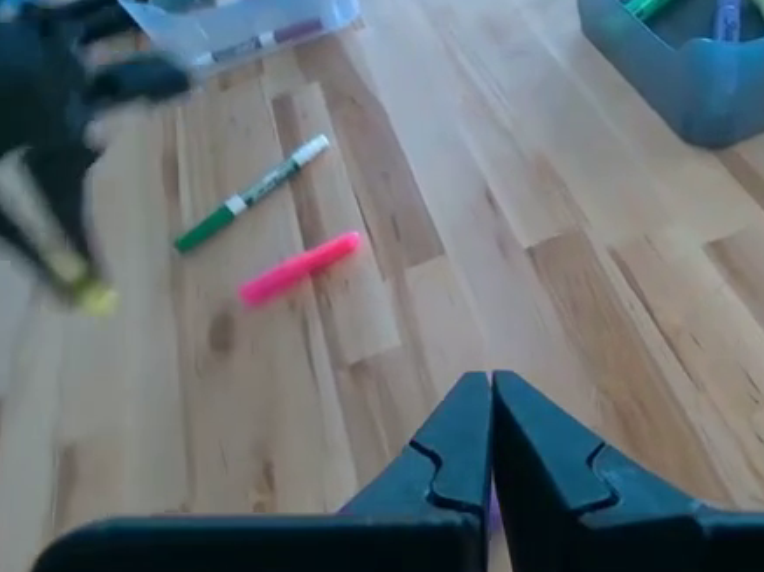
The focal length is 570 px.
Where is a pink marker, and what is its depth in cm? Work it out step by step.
Location: (315, 259)
Edges: (242, 299), (358, 235)
Size in pixels = √((358 − 242)² + (299 − 235)²) = 132 px
Actual size ≈ 8.6 cm
Depth = focal length × actual size ÷ size in pixels = 570 × 8.6 ÷ 132 = 37.1 cm
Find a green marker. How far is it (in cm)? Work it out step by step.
Location: (238, 202)
Edges: (177, 249), (325, 138)
Size in pixels = √((325 − 177)² + (249 − 138)²) = 185 px
Actual size ≈ 13.6 cm
Depth = focal length × actual size ÷ size in pixels = 570 × 13.6 ÷ 185 = 41.9 cm
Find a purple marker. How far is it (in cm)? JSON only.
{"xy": [728, 18], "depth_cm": 38.6}
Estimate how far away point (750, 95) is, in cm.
31.9
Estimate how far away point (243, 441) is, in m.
0.320
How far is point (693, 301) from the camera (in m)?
0.305
